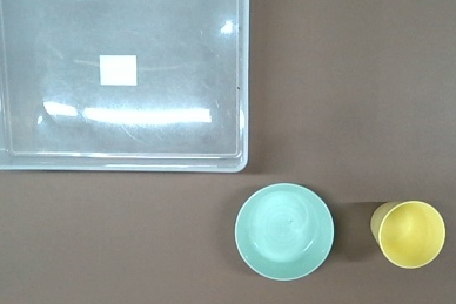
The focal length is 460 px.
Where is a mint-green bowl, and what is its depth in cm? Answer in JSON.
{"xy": [285, 222], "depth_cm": 59.0}
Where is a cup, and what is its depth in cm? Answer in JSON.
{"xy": [408, 228], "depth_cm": 57.2}
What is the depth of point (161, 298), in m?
0.604
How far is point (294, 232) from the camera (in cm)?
59.2
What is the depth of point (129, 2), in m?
0.545
